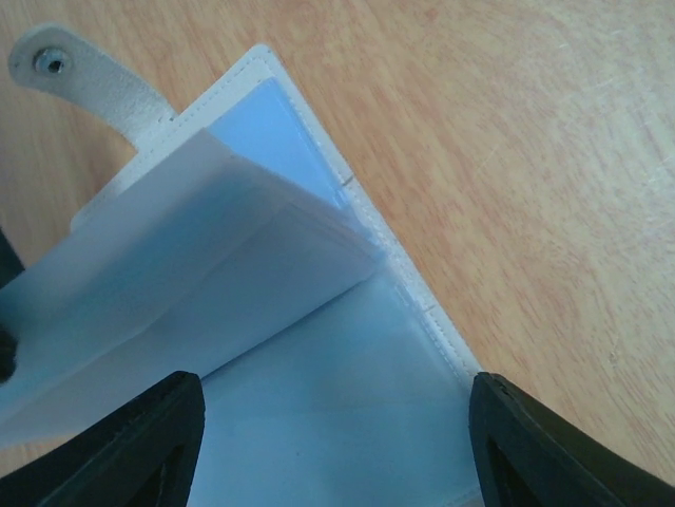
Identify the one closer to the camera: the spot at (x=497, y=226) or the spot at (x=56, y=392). spot at (x=56, y=392)
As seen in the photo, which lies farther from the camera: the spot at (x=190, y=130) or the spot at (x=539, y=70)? spot at (x=190, y=130)
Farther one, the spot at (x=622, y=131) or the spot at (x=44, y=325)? spot at (x=622, y=131)
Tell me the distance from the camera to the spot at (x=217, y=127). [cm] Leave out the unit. 14.0
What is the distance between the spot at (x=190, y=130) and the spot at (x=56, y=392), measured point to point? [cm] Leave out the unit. 9.4
